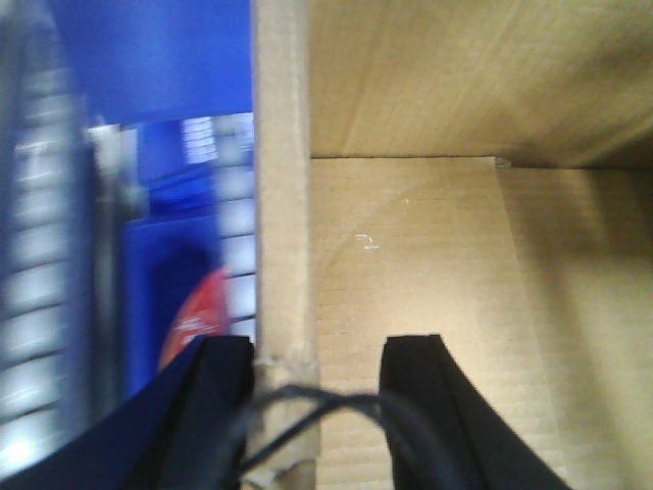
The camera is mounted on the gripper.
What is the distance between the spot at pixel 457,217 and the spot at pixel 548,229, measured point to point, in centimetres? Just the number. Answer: 6.3
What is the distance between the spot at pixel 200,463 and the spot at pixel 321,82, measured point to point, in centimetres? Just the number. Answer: 21.5
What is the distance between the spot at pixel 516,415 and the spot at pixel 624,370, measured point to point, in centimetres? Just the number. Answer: 7.9
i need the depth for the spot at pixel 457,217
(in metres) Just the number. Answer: 0.334
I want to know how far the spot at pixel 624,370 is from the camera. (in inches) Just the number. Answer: 12.3
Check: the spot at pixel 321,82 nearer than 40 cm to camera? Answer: Yes.
